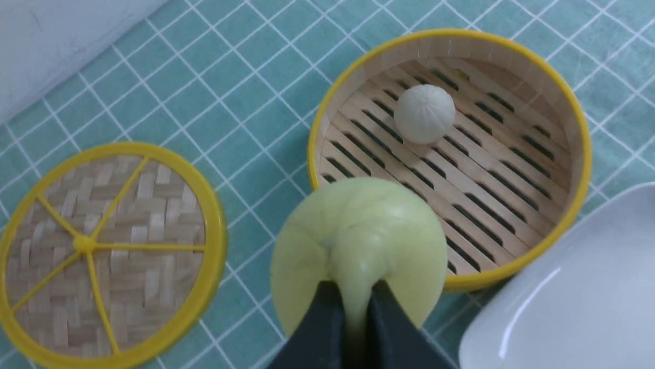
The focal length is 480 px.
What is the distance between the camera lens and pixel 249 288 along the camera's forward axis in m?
0.43

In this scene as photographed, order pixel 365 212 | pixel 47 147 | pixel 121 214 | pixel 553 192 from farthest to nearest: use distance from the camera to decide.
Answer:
pixel 47 147, pixel 121 214, pixel 553 192, pixel 365 212

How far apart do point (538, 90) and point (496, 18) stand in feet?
0.43

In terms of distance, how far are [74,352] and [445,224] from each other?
325mm

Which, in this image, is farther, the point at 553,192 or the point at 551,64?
the point at 551,64

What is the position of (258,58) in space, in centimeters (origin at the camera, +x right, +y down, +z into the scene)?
(-7.4, -13.5, 51.7)

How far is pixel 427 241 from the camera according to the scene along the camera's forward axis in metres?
0.13

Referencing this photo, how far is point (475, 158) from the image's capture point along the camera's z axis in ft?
1.35

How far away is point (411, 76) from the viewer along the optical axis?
439mm

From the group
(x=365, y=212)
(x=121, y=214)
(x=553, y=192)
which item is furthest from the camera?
(x=121, y=214)

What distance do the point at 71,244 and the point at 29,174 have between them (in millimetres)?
130

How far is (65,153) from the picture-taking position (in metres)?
0.51

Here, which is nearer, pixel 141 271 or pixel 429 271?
pixel 429 271

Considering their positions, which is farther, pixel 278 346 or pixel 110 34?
pixel 110 34

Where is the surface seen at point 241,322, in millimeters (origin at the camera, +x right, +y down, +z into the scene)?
(-75, 121, 422)

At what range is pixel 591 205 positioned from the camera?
0.41 metres

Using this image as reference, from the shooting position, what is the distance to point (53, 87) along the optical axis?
544 millimetres

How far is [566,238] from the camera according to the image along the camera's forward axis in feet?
1.28

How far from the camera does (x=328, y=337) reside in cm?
8.7

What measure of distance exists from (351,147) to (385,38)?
144 millimetres

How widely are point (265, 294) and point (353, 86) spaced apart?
0.20m

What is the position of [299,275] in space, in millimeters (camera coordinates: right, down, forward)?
(-7, 22, 118)

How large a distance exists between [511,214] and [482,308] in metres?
0.08
